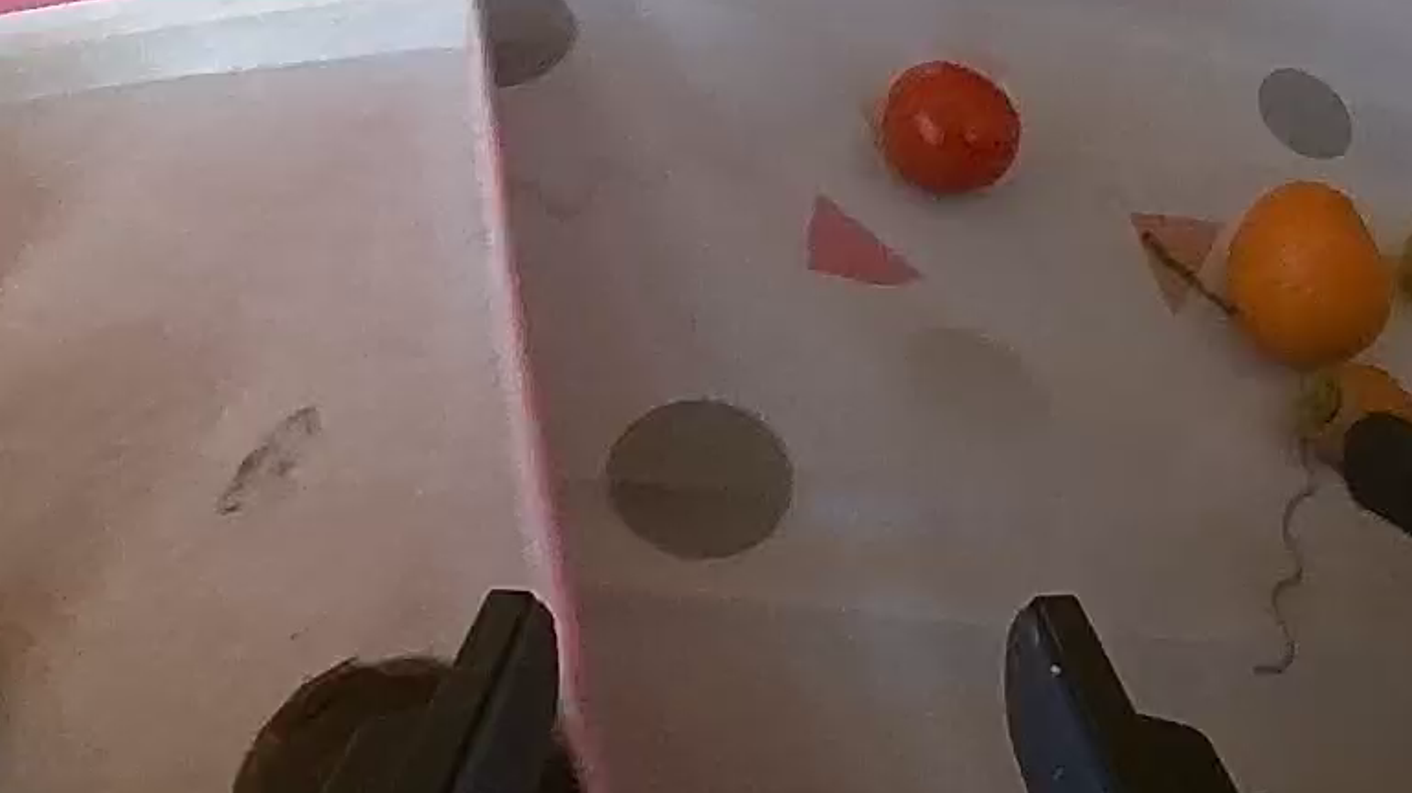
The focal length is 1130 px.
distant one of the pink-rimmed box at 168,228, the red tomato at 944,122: The red tomato
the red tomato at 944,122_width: 3.0 cm
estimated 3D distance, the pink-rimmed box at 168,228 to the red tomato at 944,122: 15.8 cm
